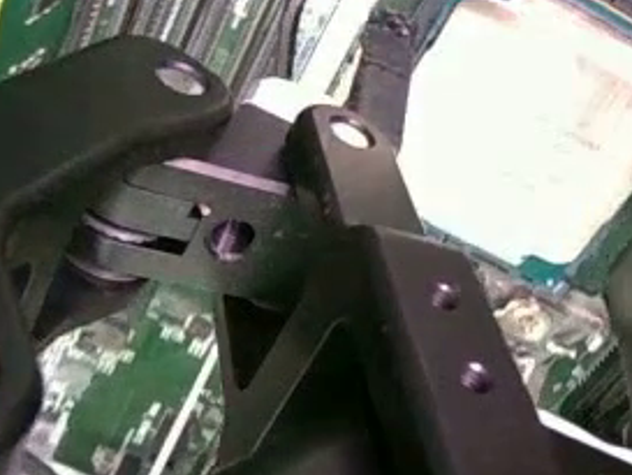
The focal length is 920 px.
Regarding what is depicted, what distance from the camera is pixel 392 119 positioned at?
121 millimetres

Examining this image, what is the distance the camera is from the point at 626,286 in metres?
0.144

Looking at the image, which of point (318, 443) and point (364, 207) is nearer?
point (318, 443)

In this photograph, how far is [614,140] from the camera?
0.490 feet

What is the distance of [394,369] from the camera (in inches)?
2.98

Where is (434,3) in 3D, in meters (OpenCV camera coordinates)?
(0.019, -0.038, 0.149)

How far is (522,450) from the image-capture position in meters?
0.071

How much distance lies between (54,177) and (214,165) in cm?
2.2

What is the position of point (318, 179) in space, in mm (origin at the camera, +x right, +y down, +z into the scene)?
(0, -6, 103)

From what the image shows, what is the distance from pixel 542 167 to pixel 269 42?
52 mm

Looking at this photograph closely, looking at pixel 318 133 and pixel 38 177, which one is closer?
pixel 38 177

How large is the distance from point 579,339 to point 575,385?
0.016 meters

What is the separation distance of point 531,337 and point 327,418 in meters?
0.112

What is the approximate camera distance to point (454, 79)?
150 mm

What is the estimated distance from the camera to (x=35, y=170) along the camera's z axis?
0.084m

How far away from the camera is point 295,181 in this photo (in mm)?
107

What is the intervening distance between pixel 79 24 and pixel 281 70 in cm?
3.4

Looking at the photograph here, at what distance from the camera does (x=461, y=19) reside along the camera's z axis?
144 millimetres

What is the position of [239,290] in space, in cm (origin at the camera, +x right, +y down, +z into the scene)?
(-0.8, 0.6, 10.9)

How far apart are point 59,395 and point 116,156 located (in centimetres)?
14.7
